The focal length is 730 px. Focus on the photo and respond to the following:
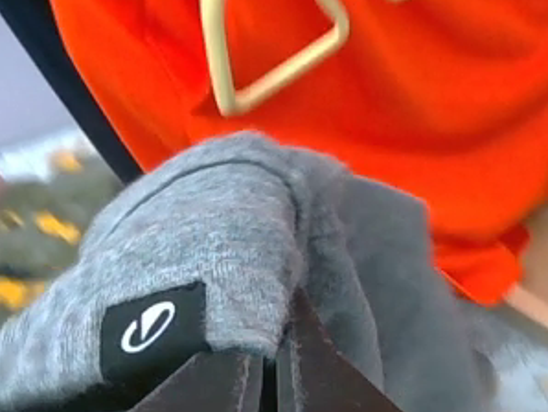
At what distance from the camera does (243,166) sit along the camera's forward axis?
144 millimetres

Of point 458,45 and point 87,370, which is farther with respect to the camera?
point 458,45

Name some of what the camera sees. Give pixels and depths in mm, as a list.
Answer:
- small black label (151,324): 113 mm

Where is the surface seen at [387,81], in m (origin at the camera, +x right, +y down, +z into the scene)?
(0.058, -0.064, 0.372)

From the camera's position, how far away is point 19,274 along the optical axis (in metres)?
0.803

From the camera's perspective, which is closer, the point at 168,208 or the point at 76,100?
the point at 168,208

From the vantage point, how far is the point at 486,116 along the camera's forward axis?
0.424m

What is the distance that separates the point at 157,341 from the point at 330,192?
63 mm

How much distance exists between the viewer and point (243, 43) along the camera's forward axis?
327 mm

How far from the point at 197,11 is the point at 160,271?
0.227m

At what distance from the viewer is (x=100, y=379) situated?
11.4cm

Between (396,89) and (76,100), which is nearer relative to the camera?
(396,89)

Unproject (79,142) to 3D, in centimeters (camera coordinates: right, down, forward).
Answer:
(-26.2, -8.5, 97.9)

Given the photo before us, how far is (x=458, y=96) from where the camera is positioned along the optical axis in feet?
1.341

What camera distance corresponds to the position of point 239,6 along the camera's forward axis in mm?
316

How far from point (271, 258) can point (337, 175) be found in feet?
0.152

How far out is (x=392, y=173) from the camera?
436mm

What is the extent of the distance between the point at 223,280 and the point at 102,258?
2.8 cm
